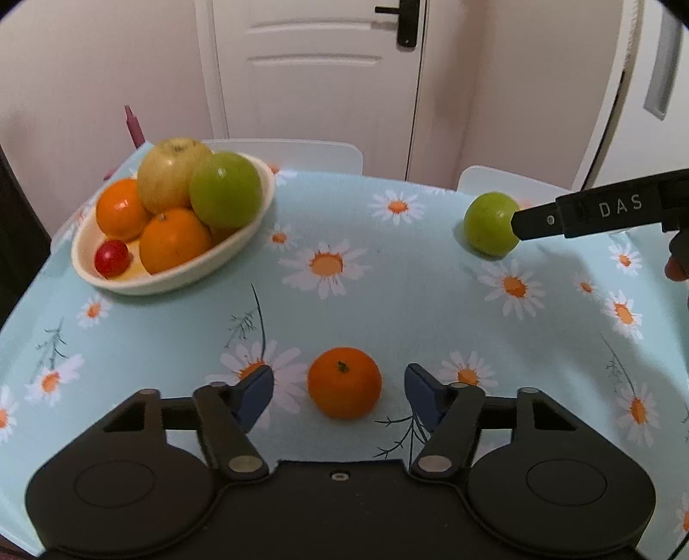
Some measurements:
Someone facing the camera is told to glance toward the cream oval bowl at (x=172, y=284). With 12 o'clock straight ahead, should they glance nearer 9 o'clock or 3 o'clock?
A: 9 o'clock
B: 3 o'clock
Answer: B
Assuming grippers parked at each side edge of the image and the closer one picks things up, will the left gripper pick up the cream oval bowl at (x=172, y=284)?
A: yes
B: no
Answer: A
